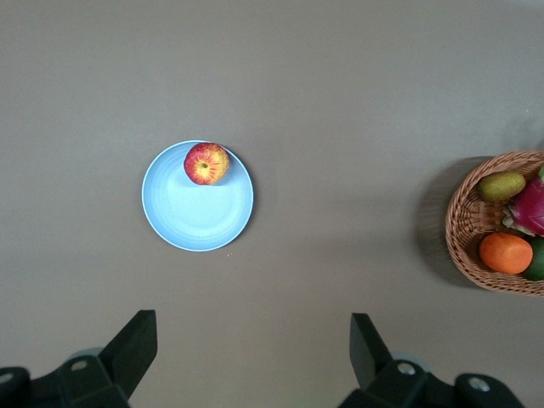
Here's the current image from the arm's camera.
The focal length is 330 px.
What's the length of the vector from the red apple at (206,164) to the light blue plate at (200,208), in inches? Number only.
4.2
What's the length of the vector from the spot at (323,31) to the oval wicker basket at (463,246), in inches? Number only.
18.2
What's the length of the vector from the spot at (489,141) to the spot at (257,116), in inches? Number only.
16.7
